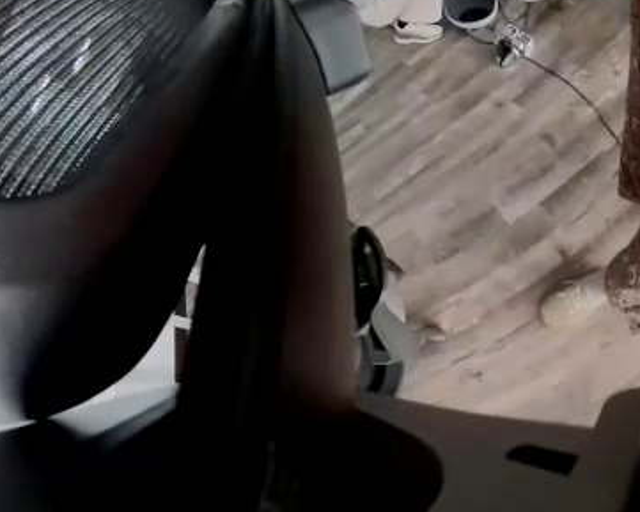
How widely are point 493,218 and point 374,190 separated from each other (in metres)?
0.499

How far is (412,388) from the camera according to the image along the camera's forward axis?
2.846ft

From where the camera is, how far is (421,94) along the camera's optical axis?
1.218 meters

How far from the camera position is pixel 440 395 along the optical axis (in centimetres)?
81.4

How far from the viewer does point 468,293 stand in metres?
0.879

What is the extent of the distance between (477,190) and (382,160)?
0.448m

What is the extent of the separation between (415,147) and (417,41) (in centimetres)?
75.9

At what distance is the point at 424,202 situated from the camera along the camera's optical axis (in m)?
1.067

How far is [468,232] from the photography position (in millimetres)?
938

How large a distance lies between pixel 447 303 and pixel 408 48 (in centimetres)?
139.5

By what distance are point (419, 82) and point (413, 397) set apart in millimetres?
1399

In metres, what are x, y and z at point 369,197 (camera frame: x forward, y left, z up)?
(1.212, -0.226, 0.259)

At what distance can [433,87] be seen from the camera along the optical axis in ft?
3.895

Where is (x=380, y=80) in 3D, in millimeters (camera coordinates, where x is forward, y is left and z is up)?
(1394, -382, 978)

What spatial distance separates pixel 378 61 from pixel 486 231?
121.8cm

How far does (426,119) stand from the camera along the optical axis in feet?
3.828

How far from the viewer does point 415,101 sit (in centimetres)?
122.4

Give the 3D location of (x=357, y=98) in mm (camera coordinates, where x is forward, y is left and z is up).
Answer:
(1451, -248, 901)
